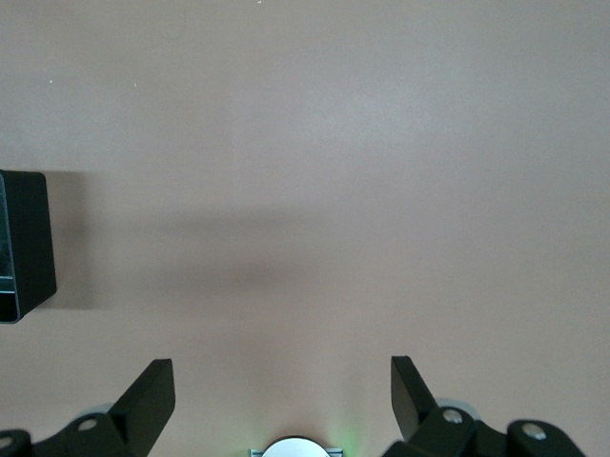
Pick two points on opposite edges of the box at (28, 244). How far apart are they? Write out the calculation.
Real size ≈ 22.7 cm
Opposite edges: (28, 171), (28, 312)
Size in pixels = 312 - 171 = 141 px
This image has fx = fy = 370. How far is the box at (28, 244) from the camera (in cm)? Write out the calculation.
Distance = focal length * real size / size in pixels = 370 * 22.7 / 141 = 59.6 cm
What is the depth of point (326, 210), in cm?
64.1
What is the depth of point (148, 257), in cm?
66.3
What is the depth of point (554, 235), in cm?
64.0
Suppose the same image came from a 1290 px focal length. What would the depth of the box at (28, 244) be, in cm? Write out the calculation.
Distance = focal length * real size / size in pixels = 1290 * 22.7 / 141 = 207.7 cm
